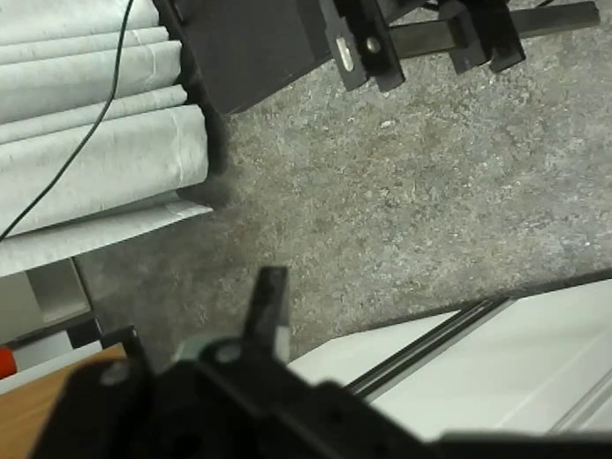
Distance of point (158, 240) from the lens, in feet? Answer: 8.0 ft
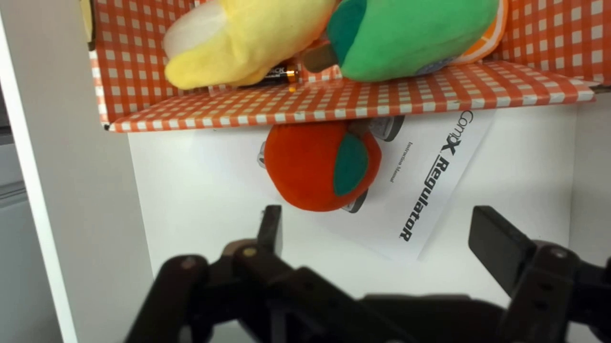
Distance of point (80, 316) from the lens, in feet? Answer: 0.9 ft
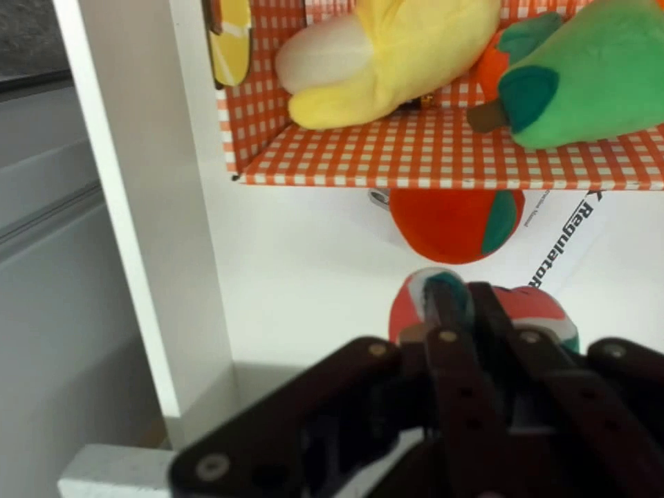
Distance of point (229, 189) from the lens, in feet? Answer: 1.3 ft
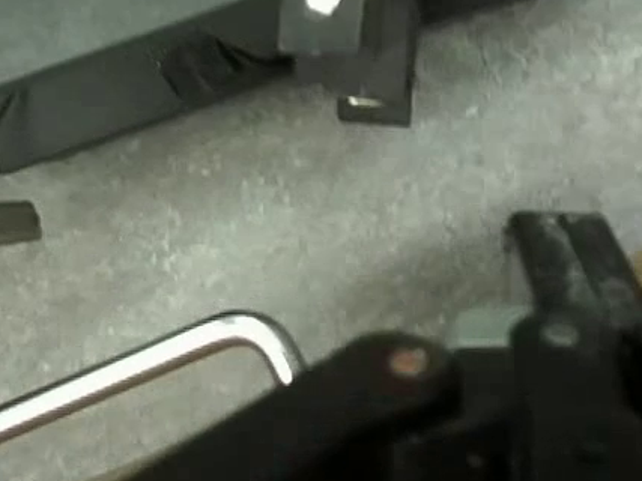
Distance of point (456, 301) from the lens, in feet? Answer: 3.3 ft
